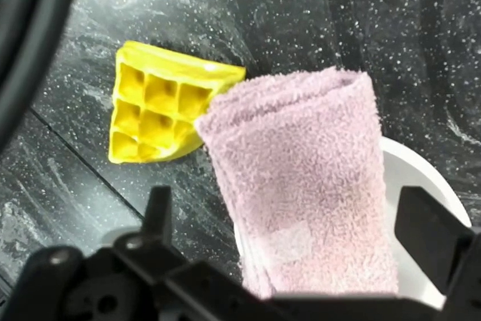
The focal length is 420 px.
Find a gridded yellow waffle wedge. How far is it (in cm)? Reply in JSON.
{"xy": [155, 107], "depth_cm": 25.4}
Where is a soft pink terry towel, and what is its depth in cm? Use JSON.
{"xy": [303, 176], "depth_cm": 15.7}
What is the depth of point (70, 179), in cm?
36.5
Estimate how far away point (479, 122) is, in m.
0.21
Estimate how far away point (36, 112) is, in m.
0.36
